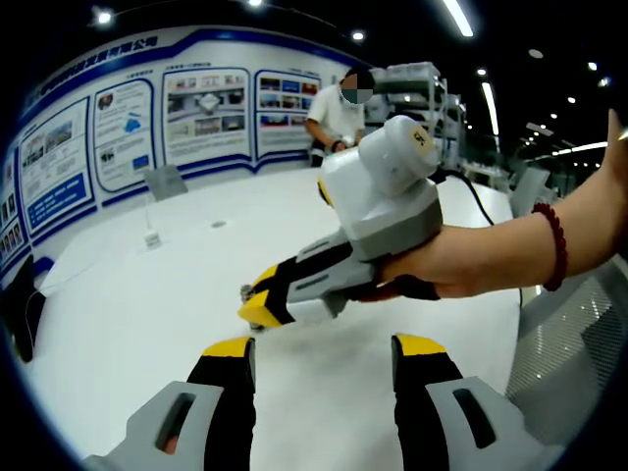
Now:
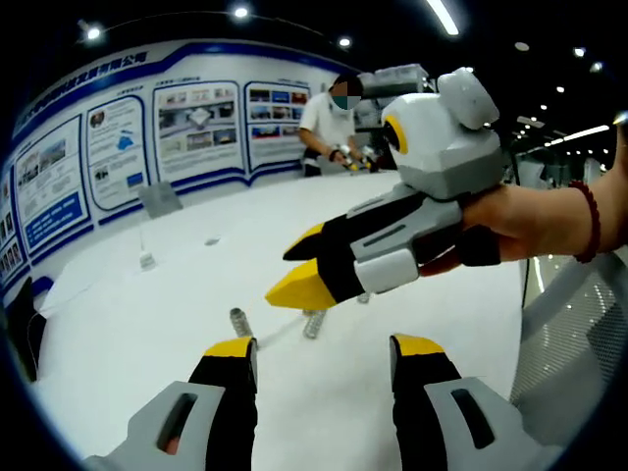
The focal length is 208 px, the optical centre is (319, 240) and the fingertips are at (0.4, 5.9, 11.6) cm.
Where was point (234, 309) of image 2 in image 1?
[244, 286]
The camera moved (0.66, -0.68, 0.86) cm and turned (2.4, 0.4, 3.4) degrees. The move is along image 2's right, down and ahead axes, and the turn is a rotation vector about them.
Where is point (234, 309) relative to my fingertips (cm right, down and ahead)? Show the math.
In image 1: (244, 286)
Lens distortion: small
With the camera's turn undone = (244, 286) rotated by (-2.4, -0.4, -3.4) degrees = (245, 300)
Shift in x = 245 - 234 = 11 px
Pixels from centre = 245 - 319 = -74 px
Depth = (focal length * move right - pixels from centre * move ahead) / shift = (208 * 0.66 - (-74) * 0.86) / 11 = (137.28 - (-63.64)) / 11 = 200.92 / 11 = 18.3 cm
Right of the camera ≈ -8.3 cm
Down from the camera ≈ 6.7 cm
From the fingertips = (right, down, depth) - fingertips = (-8.3, 6.7, 18.3) - (0.4, 5.9, 11.6) = (-8.7, 0.8, 6.7) cm
Would the fingertips close on that exact spot? no
